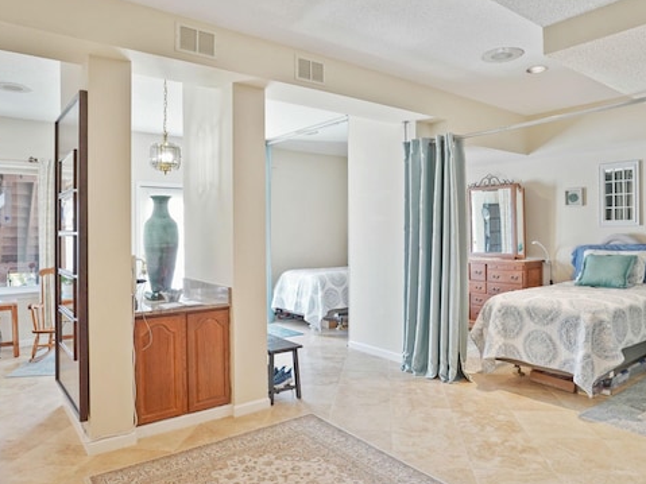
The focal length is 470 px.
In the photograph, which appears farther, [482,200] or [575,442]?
[482,200]

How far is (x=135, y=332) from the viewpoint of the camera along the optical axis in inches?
120

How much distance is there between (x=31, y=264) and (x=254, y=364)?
151 inches

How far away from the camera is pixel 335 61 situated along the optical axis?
3582 mm

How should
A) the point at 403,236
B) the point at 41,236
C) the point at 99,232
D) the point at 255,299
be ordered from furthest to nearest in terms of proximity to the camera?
the point at 41,236
the point at 403,236
the point at 255,299
the point at 99,232

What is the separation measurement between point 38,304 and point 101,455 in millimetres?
3346

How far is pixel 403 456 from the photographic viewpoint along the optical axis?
2.78 metres

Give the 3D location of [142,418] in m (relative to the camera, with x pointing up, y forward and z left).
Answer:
(-1.13, 3.06, 1.16)

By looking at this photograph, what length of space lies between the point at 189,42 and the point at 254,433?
99.0 inches

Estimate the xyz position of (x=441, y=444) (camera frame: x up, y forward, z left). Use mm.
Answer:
(-1243, 2929, -731)

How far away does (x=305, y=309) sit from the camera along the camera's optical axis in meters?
6.33

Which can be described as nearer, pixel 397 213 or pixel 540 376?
pixel 540 376

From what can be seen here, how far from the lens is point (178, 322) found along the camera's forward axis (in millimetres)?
3200

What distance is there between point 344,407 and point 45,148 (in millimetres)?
4614

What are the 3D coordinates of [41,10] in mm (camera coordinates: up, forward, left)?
(1201, 2414, 1458)

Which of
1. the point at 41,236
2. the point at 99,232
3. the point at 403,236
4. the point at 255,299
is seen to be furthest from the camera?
the point at 41,236

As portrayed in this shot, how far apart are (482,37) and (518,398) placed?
2.72 metres

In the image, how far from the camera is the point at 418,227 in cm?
440

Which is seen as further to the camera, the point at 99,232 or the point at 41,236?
the point at 41,236

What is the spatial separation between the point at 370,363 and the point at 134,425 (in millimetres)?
2374

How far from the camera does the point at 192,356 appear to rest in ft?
10.7

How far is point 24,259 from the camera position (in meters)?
5.70

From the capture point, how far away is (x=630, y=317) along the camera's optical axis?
3.83m
